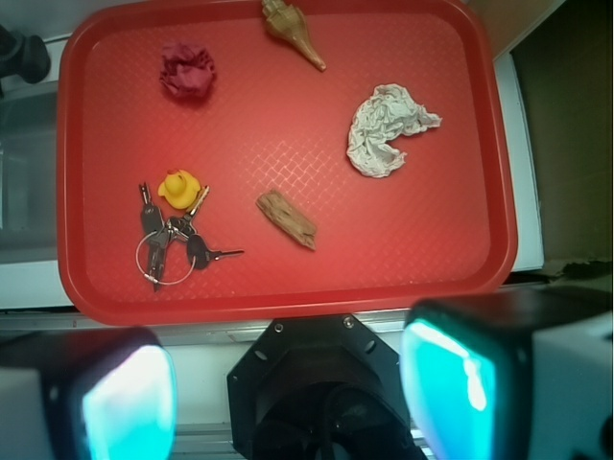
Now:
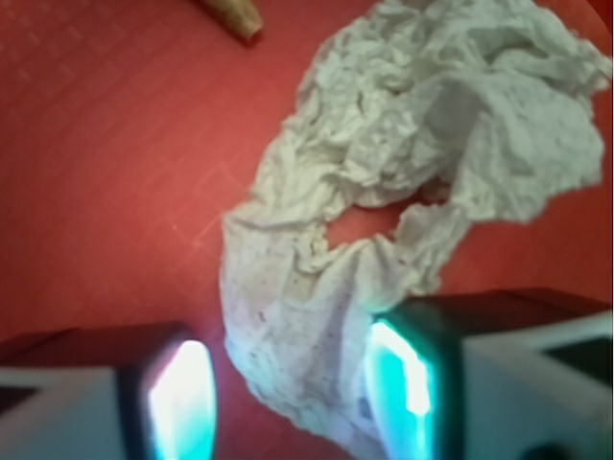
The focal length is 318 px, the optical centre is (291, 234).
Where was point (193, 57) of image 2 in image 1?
[311, 81]
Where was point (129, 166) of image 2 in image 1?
[296, 111]
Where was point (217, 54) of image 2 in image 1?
[317, 80]
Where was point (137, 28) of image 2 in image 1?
[295, 73]
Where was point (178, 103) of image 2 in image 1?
[308, 94]
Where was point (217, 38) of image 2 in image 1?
[317, 75]
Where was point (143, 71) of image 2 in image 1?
[298, 85]
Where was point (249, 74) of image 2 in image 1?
[326, 85]
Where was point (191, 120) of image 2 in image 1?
[311, 99]
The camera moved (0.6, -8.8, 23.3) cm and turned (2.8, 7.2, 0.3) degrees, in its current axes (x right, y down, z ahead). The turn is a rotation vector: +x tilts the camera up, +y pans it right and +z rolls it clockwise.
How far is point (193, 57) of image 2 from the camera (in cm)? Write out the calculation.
Match in image 1: (311, 81)
Lens distortion: too large to triangulate
Estimated depth ≈ 8.4 cm
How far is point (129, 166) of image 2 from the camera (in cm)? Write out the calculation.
Match in image 1: (296, 111)
Lens distortion: small
Corrected for the turn = (296, 111) rotated by (-2.8, -7.2, -0.3) degrees = (256, 128)
Parallax in x = 256 - 129 = 127 px
Pixels from centre = 256 - 291 = -35 px
Depth = (focal length · move right - pixels from centre · move ahead) / parallax = (318 · 0.6 - (-35) · 23.3) / 127 = (190.8 - (-815.5)) / 127 = 1006.3 / 127 = 7.9 cm
